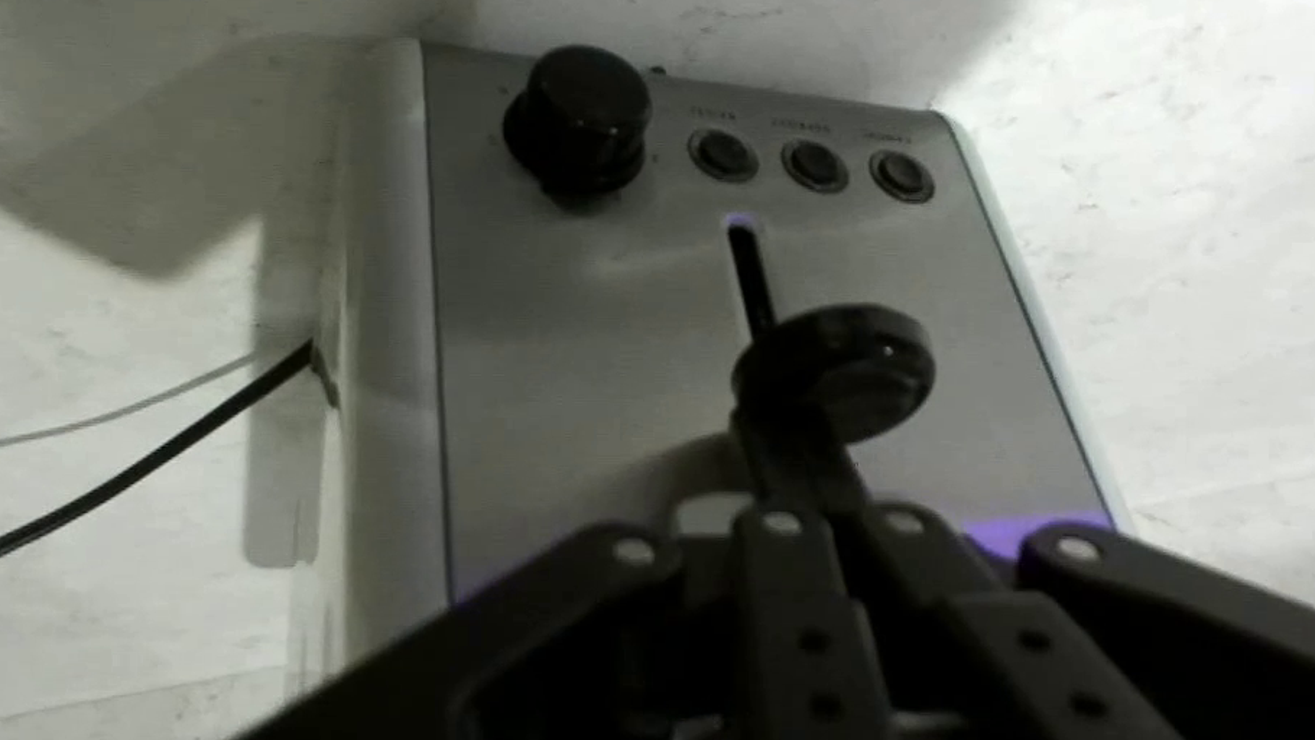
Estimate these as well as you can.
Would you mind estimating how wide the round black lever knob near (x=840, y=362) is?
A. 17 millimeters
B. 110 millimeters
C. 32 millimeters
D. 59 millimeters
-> A
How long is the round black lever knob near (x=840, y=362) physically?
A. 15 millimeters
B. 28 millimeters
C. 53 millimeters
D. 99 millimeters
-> B
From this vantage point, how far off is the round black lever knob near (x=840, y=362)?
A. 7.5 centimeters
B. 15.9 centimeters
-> B
